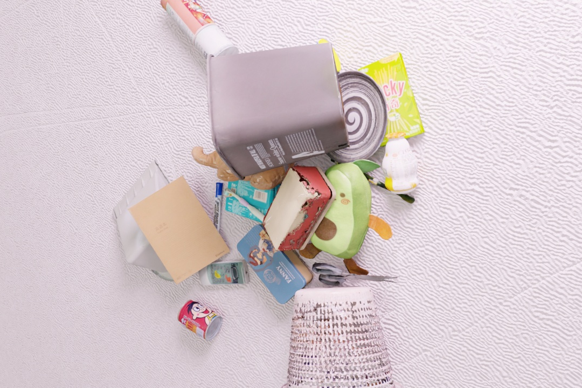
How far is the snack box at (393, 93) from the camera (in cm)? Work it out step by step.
Edge pixels: (382, 58), (407, 138)
Physical size ≈ 15.7 cm
Size in the image = √((407 − 382)² + (138 − 58)²) = 84 px
Focal length ≈ 490 px
Distance = focal length × physical size / size in the image = 490 × 15.7 / 84 = 91.6 cm
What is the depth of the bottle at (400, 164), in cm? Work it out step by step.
Edge pixels: (394, 137), (403, 193)
Physical size ≈ 10.5 cm
Size in the image = √((403 − 394)² + (193 − 137)²) = 57 px
Distance = focal length × physical size / size in the image = 490 × 10.5 / 57 = 90.3 cm
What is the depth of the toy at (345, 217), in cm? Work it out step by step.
Edge pixels: (379, 165), (346, 268)
Physical size ≈ 21.2 cm
Size in the image = √((379 − 346)² + (268 − 165)²) = 108 px
Distance = focal length × physical size / size in the image = 490 × 21.2 / 108 = 96.2 cm
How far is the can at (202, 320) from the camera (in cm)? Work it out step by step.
Edge pixels: (182, 307), (219, 331)
Physical size ≈ 10.7 cm
Size in the image = √((219 − 182)² + (331 − 307)²) = 44 px
Distance = focal length × physical size / size in the image = 490 × 10.7 / 44 = 119.2 cm
